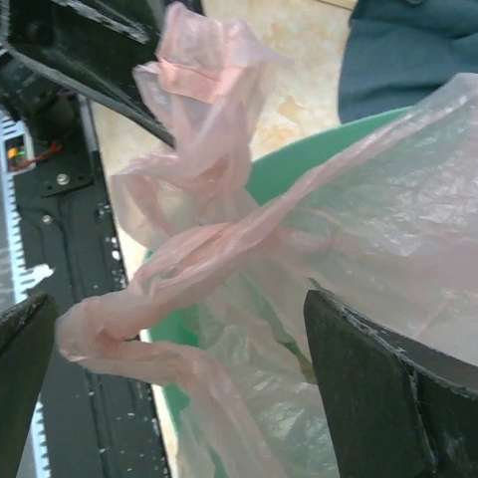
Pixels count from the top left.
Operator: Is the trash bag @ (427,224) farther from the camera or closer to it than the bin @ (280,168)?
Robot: Closer
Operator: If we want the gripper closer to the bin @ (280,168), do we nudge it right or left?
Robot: Right
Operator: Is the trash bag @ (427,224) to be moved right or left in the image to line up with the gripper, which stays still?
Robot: Left
